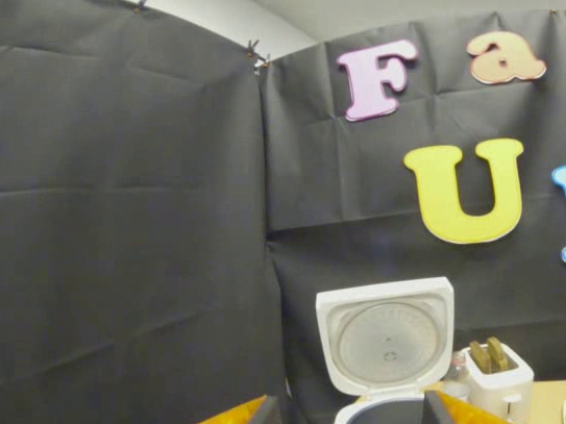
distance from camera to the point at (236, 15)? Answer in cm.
228.3 centimetres.
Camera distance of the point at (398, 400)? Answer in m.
0.533 metres.
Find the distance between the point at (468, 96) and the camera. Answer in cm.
89.9 centimetres.
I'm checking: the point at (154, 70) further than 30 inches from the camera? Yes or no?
Yes.
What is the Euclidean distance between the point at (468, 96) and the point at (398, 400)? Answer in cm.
101.3 centimetres.
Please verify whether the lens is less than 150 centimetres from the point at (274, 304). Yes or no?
Yes.
